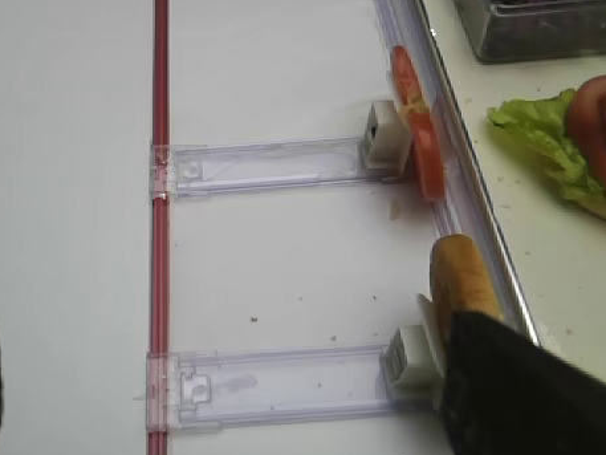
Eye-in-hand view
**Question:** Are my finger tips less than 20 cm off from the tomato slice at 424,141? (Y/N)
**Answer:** N

